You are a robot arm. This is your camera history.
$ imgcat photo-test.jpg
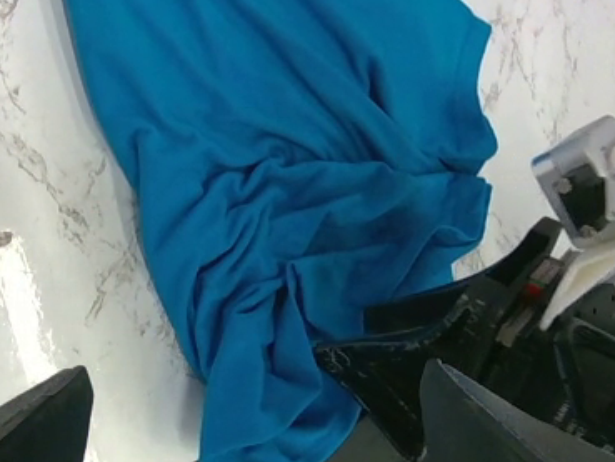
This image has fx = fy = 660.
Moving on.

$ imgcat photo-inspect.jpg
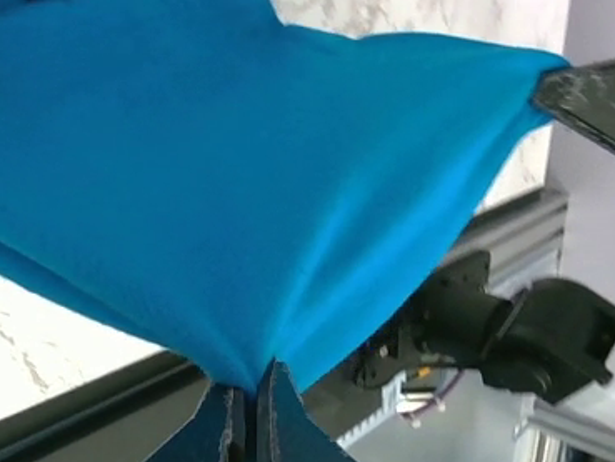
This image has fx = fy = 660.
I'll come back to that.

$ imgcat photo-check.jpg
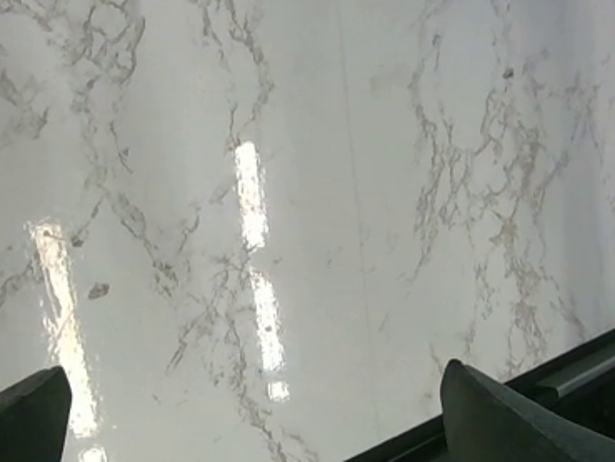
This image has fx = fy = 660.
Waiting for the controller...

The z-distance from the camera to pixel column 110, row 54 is 12in.
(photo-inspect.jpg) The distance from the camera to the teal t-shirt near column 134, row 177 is 8in.
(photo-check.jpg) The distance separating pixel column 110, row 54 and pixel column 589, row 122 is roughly 16in.
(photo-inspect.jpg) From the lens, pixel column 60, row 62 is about 10in away.
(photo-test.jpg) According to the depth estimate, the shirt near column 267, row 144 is 14in from the camera.
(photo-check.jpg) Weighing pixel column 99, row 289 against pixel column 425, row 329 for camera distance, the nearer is pixel column 99, row 289.
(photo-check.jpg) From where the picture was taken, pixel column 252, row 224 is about 14in away.
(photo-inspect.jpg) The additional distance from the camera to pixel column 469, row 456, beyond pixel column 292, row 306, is 23in.
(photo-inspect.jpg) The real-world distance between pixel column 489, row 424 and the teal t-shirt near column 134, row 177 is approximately 26in.
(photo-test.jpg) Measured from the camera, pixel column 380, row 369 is 13in away.
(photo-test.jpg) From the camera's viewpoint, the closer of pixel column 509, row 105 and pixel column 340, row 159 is pixel column 340, row 159.
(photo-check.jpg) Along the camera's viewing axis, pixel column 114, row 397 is 12in out.
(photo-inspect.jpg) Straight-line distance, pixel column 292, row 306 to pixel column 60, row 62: 6in.
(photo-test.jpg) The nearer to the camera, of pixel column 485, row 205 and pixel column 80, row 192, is pixel column 80, row 192.
